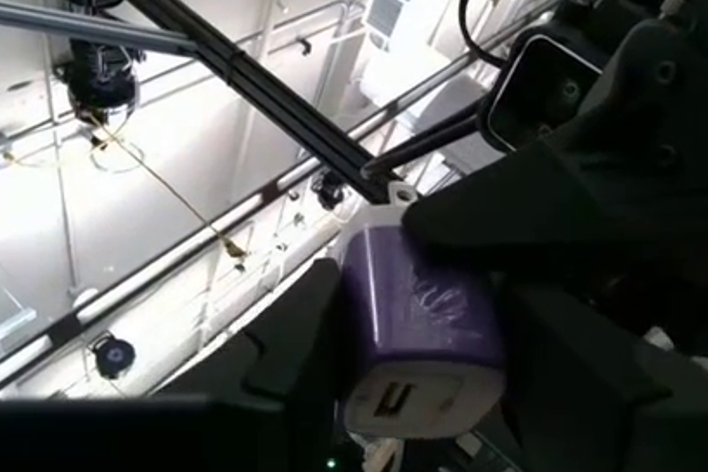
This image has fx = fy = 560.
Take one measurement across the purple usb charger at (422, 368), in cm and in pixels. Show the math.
Real size ≈ 3.2 cm
Edges: (421, 438), (424, 262)
Size in pixels = √((424 - 421)² + (438 - 262)²) = 176 px
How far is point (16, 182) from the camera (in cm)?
228.9
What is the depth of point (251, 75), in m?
0.615
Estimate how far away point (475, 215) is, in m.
0.100
